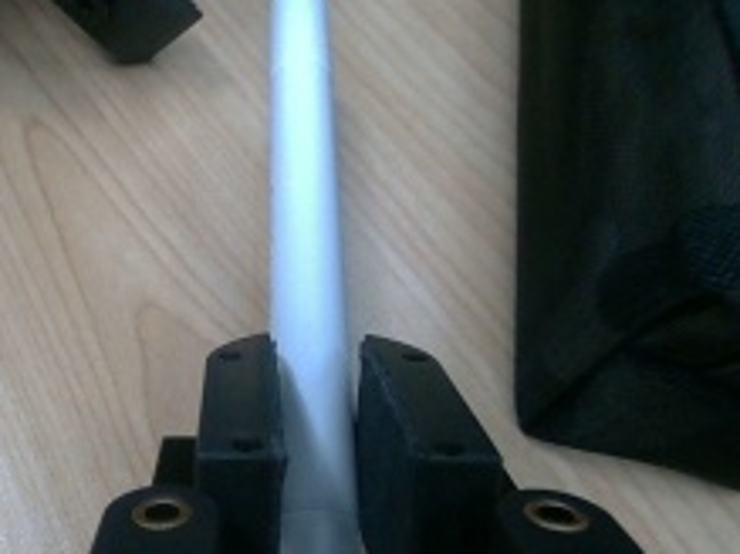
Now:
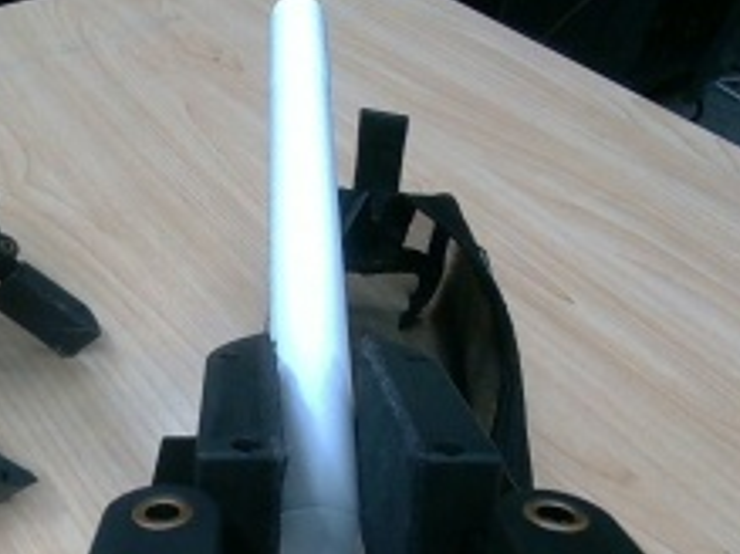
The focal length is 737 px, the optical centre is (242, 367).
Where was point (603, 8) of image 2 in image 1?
out of view
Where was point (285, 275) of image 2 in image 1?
moved
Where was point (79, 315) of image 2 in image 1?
out of view
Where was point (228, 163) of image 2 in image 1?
out of view
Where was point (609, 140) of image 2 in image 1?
out of view
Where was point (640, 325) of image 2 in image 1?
out of view
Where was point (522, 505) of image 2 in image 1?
on the gripper
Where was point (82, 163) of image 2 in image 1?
out of view
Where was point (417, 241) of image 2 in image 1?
out of view
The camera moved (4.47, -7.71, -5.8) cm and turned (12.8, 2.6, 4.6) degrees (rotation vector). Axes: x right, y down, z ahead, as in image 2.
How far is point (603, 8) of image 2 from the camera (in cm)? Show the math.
In image 1: out of view, so can't triangulate
Estimated depth ≈ 143.9 cm
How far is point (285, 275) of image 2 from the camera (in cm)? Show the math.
In image 1: it moved, so can't triangulate
Estimated depth ≈ 13.4 cm
